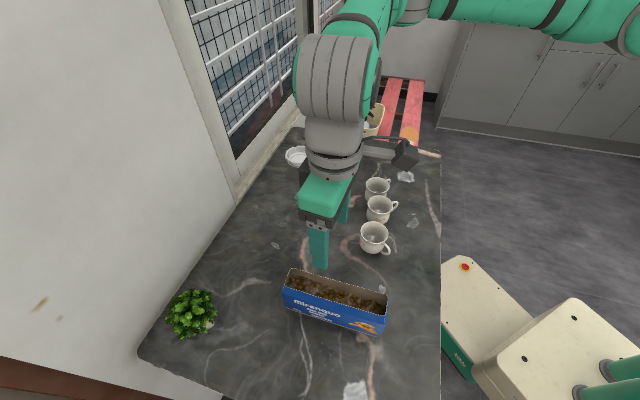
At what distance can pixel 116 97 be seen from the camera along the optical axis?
15.59 inches

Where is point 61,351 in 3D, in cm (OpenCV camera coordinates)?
(-39.8, 23.3, 39.9)

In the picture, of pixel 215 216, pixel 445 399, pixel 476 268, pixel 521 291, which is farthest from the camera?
pixel 521 291

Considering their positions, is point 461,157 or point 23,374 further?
point 461,157

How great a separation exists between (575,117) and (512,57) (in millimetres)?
722

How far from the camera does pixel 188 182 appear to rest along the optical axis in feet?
1.913

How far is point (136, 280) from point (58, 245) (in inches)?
6.64

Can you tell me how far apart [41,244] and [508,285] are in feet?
5.895

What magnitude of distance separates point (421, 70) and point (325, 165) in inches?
111.76

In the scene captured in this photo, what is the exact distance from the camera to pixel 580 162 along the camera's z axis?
6.863ft

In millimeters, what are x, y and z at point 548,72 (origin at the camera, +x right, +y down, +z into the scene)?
(1637, -913, 1857)

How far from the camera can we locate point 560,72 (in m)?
1.837

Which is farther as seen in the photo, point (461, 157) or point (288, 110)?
point (461, 157)

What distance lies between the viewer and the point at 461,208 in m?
1.778

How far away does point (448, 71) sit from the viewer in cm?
235.1

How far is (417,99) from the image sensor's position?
6.097ft

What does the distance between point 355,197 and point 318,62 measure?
62.1 centimetres

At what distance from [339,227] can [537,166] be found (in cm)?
216.3

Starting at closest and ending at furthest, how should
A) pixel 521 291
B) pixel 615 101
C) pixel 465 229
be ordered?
1. pixel 521 291
2. pixel 465 229
3. pixel 615 101

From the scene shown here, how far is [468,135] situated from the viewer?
2.365m

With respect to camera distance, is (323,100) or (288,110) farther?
(288,110)

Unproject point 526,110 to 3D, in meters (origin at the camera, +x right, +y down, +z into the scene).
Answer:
(1.649, -0.715, 2.070)

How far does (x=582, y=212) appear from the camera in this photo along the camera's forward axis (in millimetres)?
1742
